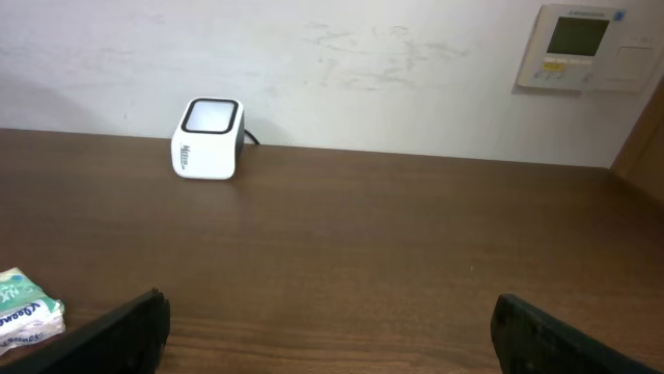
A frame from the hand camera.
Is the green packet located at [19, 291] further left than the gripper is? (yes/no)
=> Yes.
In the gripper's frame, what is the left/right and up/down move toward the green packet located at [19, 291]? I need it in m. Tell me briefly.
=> Go 0.240 m left and 0.110 m down.
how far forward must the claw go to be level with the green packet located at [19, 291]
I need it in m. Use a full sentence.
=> The along-axis distance from the fingertips to the green packet located at [19, 291] works out to 0.127 m.
